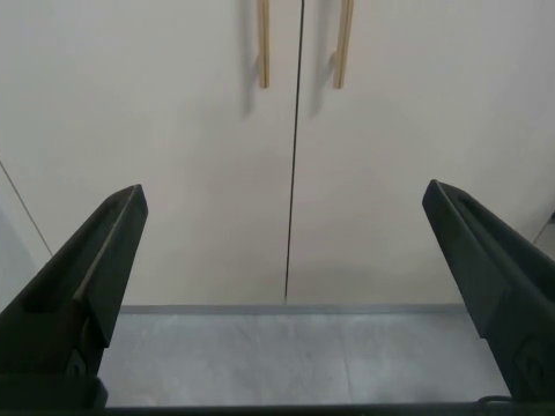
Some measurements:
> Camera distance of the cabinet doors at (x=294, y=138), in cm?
around 47.5 cm
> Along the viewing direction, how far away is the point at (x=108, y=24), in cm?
around 37.1 cm
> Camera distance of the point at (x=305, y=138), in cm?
around 47.4 cm
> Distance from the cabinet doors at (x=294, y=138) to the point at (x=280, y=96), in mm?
around 60 mm
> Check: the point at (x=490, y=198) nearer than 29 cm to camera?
no
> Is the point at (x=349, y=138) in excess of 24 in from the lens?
no
